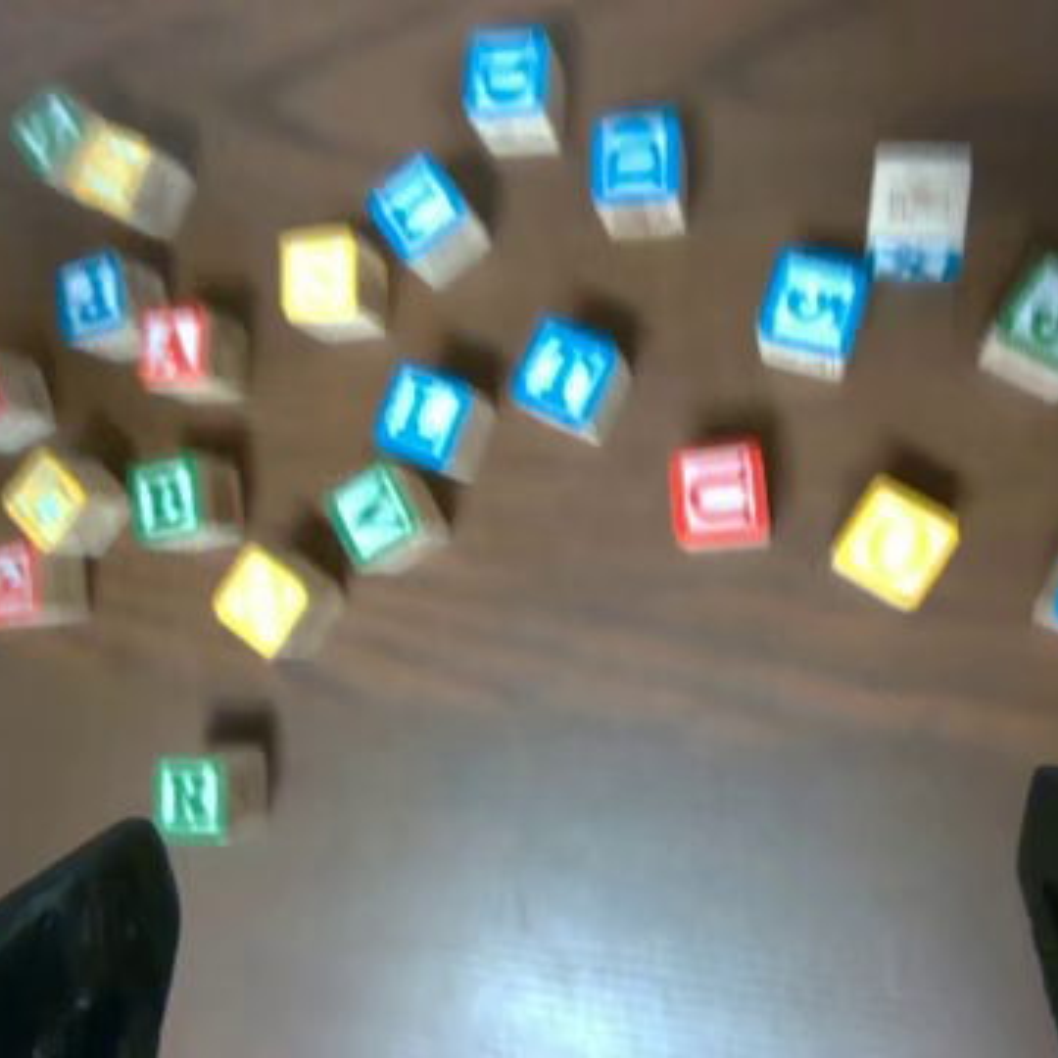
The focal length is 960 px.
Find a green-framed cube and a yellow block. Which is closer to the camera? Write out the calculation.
Green-framed cube: pixel (380, 509), depth ≈ 34.6 cm
Yellow block: pixel (897, 542), depth ≈ 30.2 cm
Comparison: 30.2 < 34.6
Closer to the camera: yellow block
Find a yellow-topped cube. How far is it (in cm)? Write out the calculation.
Pixel: (333, 277)
Endpoints: (283, 282), (386, 282)
Size in the image = 386 − 283 = 103 px
True size ≈ 3.9 cm
Distance = focal length × true size ÷ size in the image = 960 × 3.9 ÷ 103 = 36.3 cm
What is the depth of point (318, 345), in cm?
39.1
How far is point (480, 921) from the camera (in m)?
0.355
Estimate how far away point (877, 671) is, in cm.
32.8
